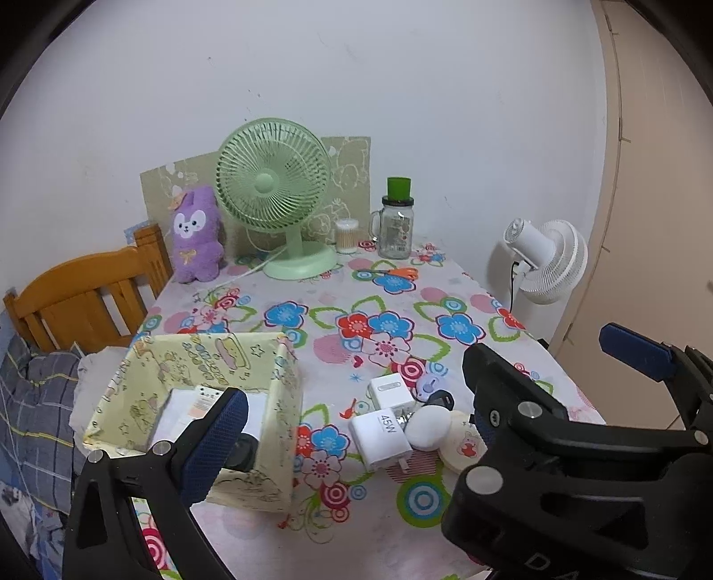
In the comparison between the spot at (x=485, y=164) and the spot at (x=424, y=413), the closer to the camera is the spot at (x=424, y=413).
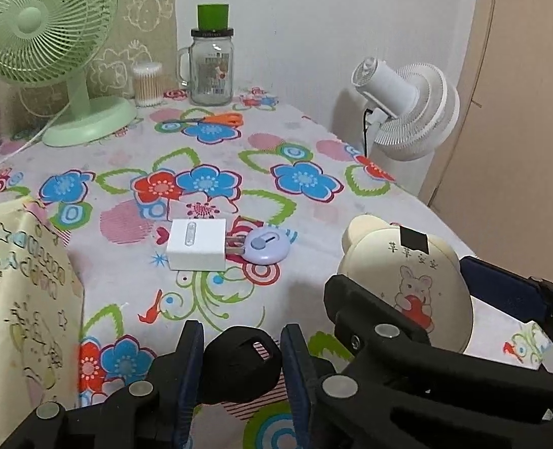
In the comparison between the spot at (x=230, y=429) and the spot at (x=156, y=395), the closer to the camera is the spot at (x=156, y=395).
